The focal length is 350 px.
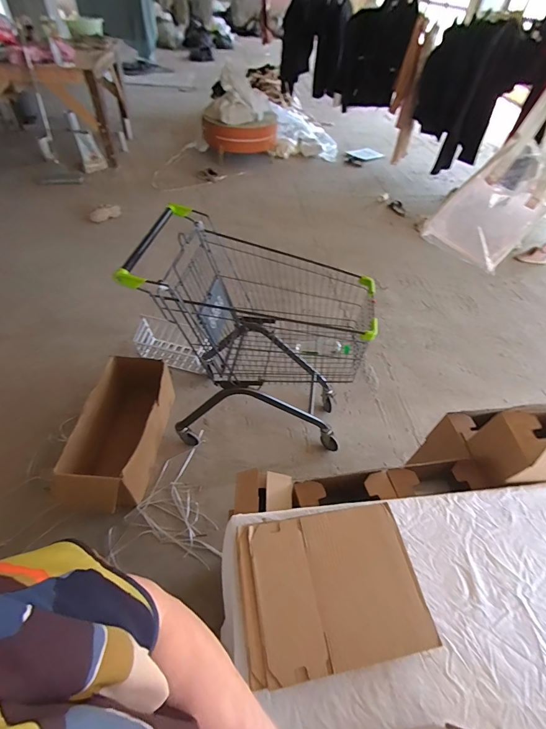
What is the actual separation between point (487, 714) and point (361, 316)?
1124 millimetres

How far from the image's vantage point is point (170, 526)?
1421mm

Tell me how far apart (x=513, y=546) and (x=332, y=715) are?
1.517 feet

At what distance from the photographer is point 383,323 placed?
2261mm

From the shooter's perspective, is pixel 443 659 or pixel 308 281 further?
pixel 308 281

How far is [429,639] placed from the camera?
580 millimetres

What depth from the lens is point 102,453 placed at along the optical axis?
173.0cm

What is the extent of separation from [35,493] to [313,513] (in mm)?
1428

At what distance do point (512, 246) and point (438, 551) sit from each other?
2.800 ft

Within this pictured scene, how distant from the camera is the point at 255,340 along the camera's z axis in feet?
4.939

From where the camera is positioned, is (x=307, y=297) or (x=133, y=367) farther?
(x=133, y=367)

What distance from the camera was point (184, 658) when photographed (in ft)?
1.111

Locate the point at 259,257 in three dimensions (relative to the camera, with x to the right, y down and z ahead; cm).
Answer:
(-5.3, -40.4, 133.8)

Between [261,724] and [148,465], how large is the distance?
131.0 centimetres

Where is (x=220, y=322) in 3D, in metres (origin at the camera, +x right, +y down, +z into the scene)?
(-0.200, -0.160, 1.351)

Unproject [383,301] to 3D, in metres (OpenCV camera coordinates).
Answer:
(0.756, -0.432, 2.433)

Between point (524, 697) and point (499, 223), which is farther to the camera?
point (499, 223)

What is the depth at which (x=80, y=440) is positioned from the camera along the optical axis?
1.616 metres

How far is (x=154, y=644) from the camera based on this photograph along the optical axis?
1.067ft

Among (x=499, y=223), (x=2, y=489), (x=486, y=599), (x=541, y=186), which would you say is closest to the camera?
(x=486, y=599)

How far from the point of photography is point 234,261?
1364mm

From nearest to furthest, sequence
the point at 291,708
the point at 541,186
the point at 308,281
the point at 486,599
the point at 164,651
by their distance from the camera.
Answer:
the point at 164,651 < the point at 291,708 < the point at 486,599 < the point at 541,186 < the point at 308,281

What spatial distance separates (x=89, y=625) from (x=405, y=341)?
2167mm
